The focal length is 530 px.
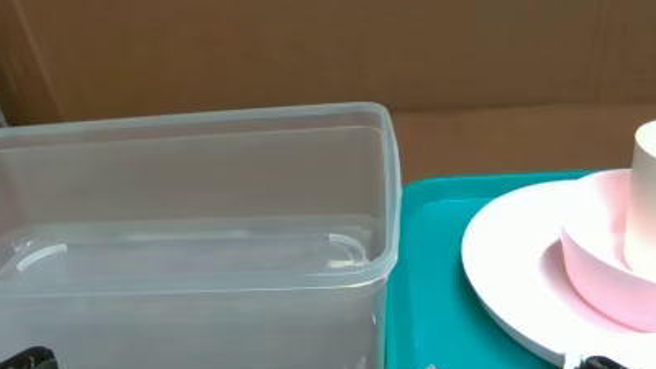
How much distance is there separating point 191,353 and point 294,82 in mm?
424

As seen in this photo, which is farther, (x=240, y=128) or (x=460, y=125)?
(x=460, y=125)

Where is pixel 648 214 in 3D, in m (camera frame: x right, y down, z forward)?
(0.183, 0.017, 0.305)

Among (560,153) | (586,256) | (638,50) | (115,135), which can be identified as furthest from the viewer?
(638,50)

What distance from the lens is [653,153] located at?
1.001 feet

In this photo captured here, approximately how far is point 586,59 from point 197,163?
1.378 feet

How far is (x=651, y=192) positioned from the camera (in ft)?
0.977

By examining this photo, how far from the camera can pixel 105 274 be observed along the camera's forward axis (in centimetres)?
40.2

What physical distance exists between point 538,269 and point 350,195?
0.149 meters

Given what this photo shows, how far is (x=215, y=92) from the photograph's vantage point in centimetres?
65.9

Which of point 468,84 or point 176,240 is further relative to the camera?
point 468,84

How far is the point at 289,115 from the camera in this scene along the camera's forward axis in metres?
0.386

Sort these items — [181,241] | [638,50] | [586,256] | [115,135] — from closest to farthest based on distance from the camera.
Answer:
[586,256], [115,135], [181,241], [638,50]

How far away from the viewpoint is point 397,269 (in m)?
0.361

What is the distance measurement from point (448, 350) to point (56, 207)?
0.321 m

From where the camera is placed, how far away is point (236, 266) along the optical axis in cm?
39.4

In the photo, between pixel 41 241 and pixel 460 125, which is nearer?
pixel 41 241

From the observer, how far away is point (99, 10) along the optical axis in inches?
24.90

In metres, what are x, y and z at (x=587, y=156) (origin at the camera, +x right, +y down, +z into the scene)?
(0.236, -0.025, 0.487)

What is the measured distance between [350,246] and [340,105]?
0.105m

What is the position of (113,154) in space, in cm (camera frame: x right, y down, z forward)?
(-16.1, -2.2, 39.8)

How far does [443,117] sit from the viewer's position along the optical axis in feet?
1.950

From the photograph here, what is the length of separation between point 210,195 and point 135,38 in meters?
0.323
